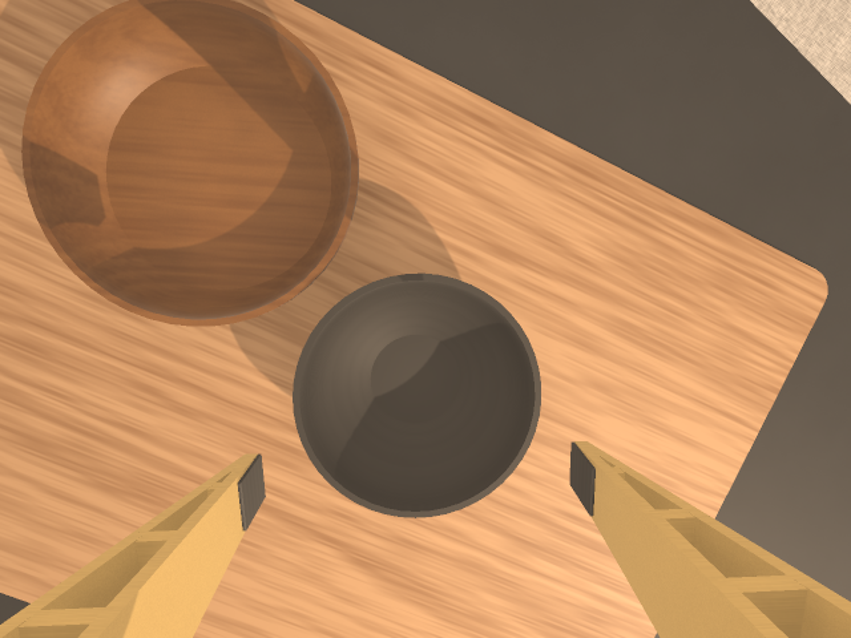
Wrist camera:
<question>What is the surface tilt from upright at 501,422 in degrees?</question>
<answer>35</answer>
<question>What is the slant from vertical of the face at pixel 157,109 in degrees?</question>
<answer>90</answer>
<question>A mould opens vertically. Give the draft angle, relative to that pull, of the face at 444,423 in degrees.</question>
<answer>57</answer>
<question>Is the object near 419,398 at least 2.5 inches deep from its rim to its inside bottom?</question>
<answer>no</answer>
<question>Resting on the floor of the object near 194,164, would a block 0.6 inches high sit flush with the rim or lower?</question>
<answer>yes</answer>
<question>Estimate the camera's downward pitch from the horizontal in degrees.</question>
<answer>84</answer>
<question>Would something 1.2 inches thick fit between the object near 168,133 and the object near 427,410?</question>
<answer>no</answer>
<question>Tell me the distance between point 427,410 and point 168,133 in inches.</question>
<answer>7.6</answer>
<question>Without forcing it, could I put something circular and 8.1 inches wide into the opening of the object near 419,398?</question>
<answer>no</answer>
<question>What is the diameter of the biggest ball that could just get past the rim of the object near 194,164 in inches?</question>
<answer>5.4</answer>
